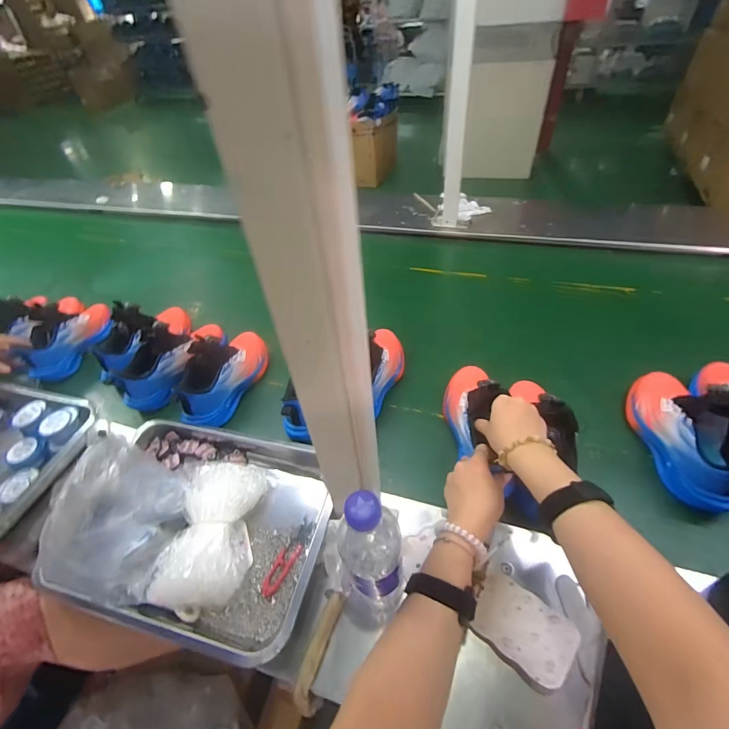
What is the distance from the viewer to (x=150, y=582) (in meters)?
0.44

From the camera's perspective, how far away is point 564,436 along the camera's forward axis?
519 millimetres

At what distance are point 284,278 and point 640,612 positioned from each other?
35.5 centimetres

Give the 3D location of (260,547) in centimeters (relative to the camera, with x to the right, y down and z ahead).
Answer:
(-14.1, 24.9, 51.2)

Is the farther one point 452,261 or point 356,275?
point 452,261

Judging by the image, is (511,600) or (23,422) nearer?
(511,600)

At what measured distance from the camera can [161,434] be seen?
61.9cm

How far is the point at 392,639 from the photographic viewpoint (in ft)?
1.16

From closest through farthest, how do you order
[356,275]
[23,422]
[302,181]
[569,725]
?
[302,181], [356,275], [569,725], [23,422]

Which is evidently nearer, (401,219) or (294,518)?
(294,518)

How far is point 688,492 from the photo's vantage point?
20.42 inches

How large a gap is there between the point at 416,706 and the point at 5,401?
0.86m

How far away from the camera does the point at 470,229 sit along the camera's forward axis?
1.11 m

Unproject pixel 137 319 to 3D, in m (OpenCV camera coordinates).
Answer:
(-0.470, -0.094, 0.775)

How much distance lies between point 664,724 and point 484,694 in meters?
0.22

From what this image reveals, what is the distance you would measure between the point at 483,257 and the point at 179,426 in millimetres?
892

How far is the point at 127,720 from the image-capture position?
25.35 inches

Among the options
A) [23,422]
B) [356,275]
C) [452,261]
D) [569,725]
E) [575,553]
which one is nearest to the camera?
[356,275]

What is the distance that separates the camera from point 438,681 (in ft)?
1.13

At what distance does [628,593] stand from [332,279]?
331mm

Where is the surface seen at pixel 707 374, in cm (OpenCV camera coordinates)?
(60.0, 1.8, 65.7)

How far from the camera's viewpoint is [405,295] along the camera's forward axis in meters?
1.16

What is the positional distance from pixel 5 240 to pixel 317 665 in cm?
139.2
